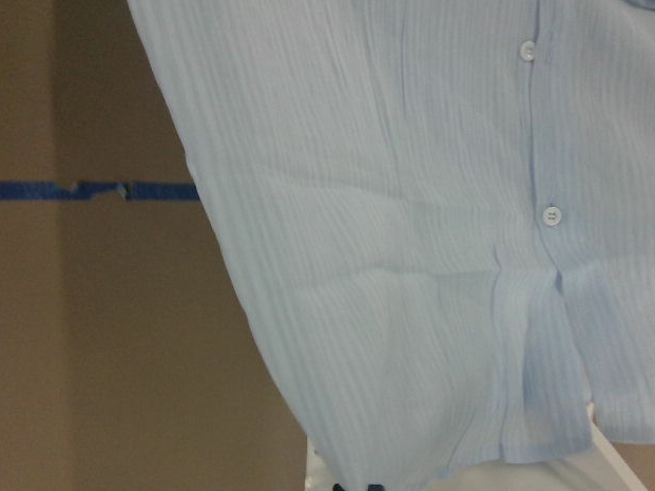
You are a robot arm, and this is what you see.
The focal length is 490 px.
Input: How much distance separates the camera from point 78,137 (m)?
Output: Roughly 0.251 m
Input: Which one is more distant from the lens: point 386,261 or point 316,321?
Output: Point 386,261
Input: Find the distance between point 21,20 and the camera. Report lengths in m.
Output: Roughly 0.232 m
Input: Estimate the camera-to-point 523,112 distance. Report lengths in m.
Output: Roughly 0.256 m
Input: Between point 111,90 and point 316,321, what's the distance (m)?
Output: Roughly 0.172 m
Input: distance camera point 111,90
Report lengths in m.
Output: Roughly 0.250 m
